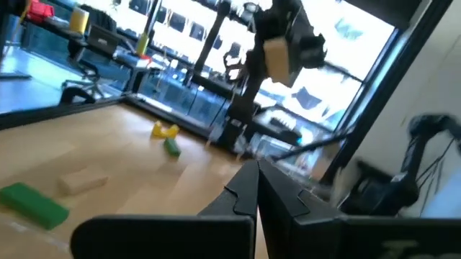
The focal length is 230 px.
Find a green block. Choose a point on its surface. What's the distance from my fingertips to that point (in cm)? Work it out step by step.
Where the fingertips would meet: pixel (254, 172), depth: about 11.0 cm
Green block: pixel (19, 197), depth: about 27.3 cm
Ahead = object depth - fingertip depth = 27.3 - 11.0 = 16.3 cm
Right of the fingertips: about -26.2 cm
Down from the fingertips: about 5.9 cm
Distance = sqrt(ahead^2 + right^2 + down^2) = sqrt(16.3^2 + (-26.2)^2 + 5.9^2) = 31.4 cm
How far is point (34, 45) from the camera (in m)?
3.280
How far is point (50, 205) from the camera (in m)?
0.280
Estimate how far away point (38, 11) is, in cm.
194.3
